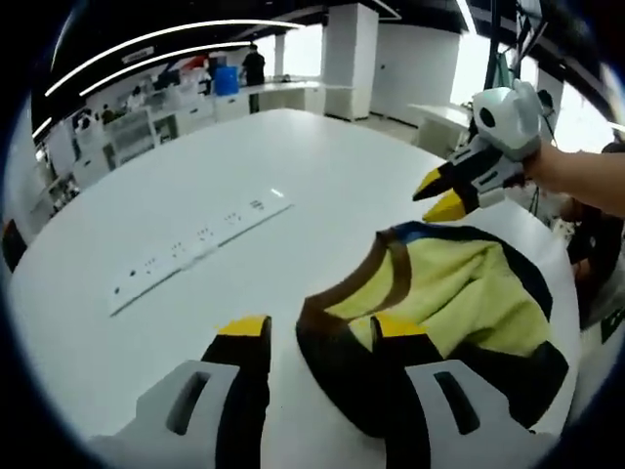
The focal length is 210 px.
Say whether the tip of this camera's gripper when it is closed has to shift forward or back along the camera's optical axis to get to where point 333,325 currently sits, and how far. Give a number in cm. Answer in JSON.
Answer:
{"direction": "forward", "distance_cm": 3.2}

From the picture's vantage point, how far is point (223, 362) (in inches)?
2.53

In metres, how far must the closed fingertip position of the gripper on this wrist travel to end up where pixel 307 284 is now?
0.071

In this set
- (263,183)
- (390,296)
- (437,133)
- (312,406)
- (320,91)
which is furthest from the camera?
(320,91)

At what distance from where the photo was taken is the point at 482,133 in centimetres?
16.9

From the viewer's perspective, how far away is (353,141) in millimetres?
501

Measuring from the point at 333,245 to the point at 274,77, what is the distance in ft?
15.193

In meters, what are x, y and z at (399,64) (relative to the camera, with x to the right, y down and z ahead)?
(1.679, -3.491, 3.114)

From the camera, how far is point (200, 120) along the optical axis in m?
1.560

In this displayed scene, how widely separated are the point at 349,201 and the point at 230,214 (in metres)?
0.168

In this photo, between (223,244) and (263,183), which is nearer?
(223,244)

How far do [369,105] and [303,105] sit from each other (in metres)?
2.092

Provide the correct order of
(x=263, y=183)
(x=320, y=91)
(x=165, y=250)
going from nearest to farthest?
1. (x=165, y=250)
2. (x=263, y=183)
3. (x=320, y=91)

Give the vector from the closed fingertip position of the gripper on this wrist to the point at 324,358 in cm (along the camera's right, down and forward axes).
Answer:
(0.6, 4.7, 1.2)

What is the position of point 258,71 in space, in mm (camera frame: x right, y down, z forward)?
(-1224, -3106, 3069)

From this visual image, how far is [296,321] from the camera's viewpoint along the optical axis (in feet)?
0.541

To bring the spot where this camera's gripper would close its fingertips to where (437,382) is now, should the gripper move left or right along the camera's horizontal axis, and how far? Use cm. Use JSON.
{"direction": "right", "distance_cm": 4.1}

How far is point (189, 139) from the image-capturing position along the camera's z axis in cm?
52.5

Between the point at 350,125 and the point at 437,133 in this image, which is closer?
the point at 350,125

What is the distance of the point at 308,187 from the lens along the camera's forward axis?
1.053 feet

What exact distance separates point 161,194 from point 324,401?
1.299ft

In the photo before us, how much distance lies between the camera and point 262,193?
0.990 ft

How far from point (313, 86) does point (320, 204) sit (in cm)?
278.1

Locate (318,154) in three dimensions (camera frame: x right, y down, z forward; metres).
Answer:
(-0.004, -0.157, 0.416)

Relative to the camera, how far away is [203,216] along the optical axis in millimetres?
258

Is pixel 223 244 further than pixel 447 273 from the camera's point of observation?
Yes

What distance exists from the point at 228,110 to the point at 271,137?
175.6 centimetres
